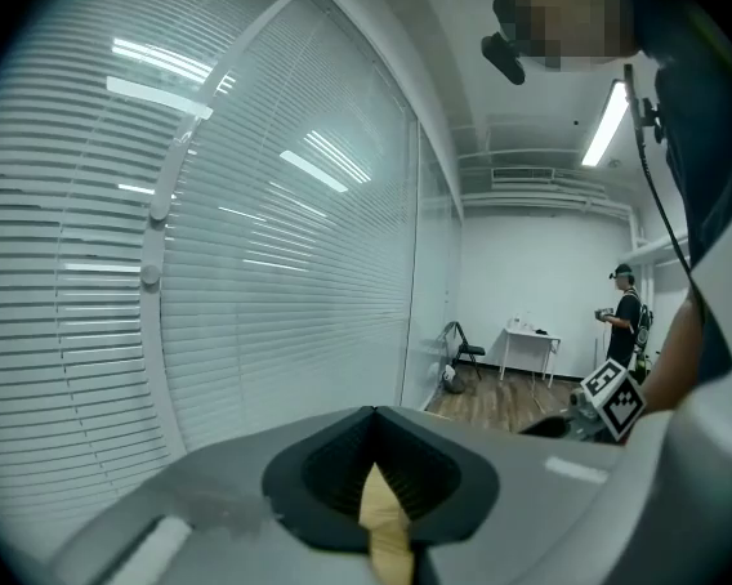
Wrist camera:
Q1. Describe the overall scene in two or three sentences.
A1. A wide-angle view shows a room with large glass panels and horizontal blinds along the left side. A gripper holding a yellowish item is in the foreground over a pale surface, with part of a person close by on the right. Farther back, someone in dark clothing stands near a small white table and a dark chair on a wood-look floor.

Q2. Estimate the camera's range to the surface at <514, 354>.
A2. 2.6m.

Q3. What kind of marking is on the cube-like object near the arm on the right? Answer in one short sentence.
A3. It has black-and-white square marker patterns on its faces.

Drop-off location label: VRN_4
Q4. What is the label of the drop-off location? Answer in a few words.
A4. VRN_4

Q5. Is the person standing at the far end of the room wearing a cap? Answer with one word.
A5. Yes

Q6. distance from camera to the white desk at <526, 334>?
A6. 2.3m.

Q7. From where the camera sits, does the surface at <357, 266> lie nearer than the point at <464, 348>? Answer yes or no.
A7. Yes.

